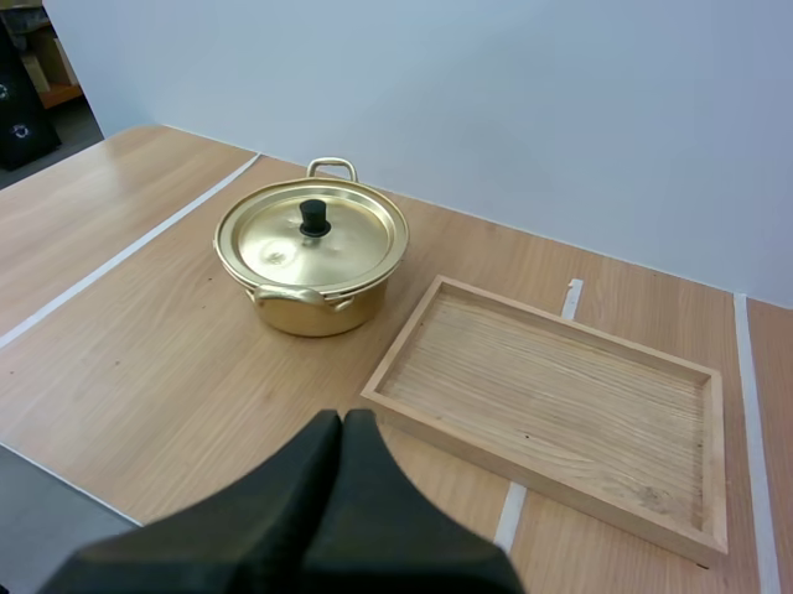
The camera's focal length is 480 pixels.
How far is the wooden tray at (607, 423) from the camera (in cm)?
35.4
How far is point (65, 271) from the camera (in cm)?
48.3
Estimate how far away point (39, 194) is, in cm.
57.4
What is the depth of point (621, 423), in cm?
37.8
